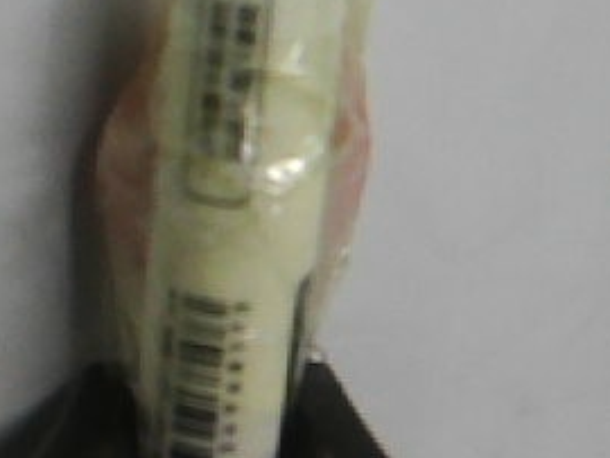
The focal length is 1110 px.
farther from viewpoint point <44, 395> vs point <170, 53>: point <44, 395>
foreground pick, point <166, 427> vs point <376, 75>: point <166, 427>
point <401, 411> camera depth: 13.9 centimetres
